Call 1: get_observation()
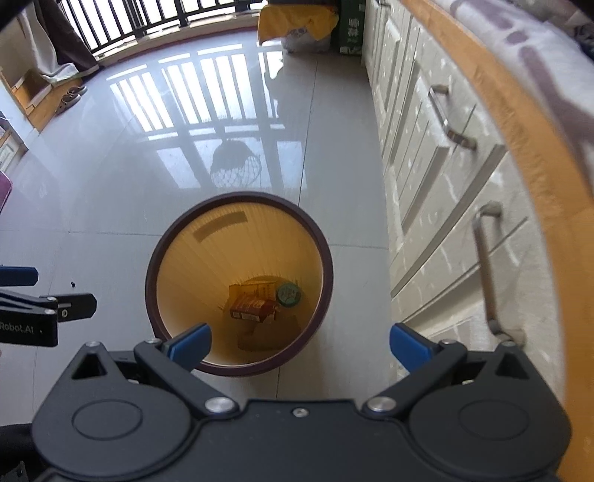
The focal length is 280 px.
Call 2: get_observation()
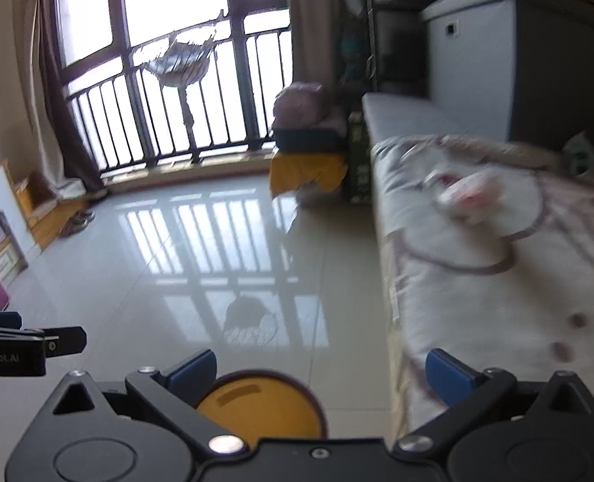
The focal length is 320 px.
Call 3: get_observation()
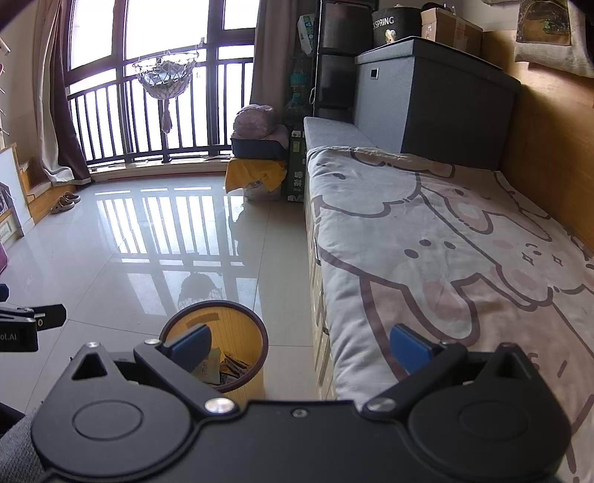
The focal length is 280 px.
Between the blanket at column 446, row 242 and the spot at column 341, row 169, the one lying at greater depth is the spot at column 341, row 169.
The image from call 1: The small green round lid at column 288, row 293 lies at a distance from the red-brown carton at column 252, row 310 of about 96 millimetres.
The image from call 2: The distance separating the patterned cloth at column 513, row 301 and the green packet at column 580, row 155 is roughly 386 millimetres.
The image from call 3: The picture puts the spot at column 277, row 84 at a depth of 1572 millimetres.
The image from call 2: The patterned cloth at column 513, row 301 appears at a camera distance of 213 millimetres.
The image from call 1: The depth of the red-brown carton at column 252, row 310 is 496 millimetres.
